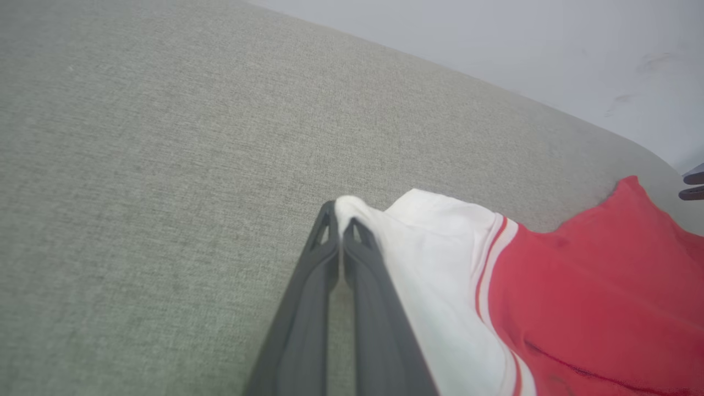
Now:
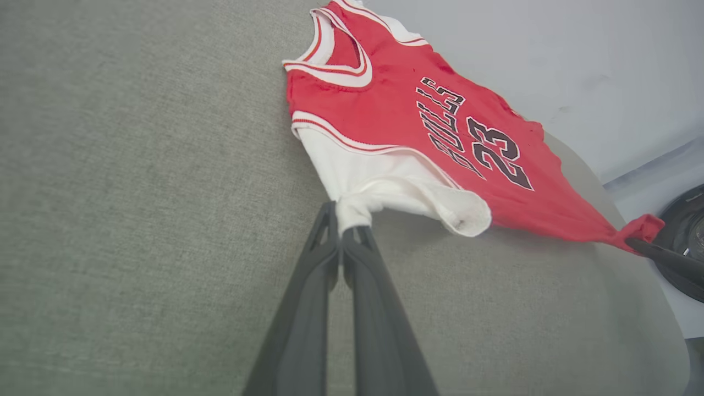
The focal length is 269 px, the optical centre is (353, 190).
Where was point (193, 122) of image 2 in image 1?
[137, 247]
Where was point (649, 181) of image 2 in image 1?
out of view
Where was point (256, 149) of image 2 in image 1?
[227, 269]
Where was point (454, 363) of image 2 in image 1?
out of view
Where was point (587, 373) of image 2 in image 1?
out of view
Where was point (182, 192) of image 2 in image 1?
[117, 367]
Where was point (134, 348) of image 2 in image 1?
out of view
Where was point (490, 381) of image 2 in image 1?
out of view
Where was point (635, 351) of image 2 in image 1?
out of view
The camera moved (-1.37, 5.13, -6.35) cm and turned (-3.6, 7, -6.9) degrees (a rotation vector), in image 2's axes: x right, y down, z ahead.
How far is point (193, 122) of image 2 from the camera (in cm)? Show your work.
In image 1: (137, 247)
Lens distortion: small
With the camera's turn undone = (137, 247) rotated by (3.6, -7, 6.9) degrees = (74, 204)
Parallax in x = 74 - 193 = -119 px
Pixels from centre = 74 - 353 = -279 px
Depth = (focal length * move right - pixels from centre * move ahead) / parallax = (269 * (-1.37) - (-279) * (-6.35)) / (-119) = (-368.53 - 1771.65) / (-119) = -2140.18 / (-119) = 18.0 cm
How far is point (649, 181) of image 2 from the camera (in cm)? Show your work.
In image 1: out of view, so can't triangulate
Depth by eye: about 102.6 cm
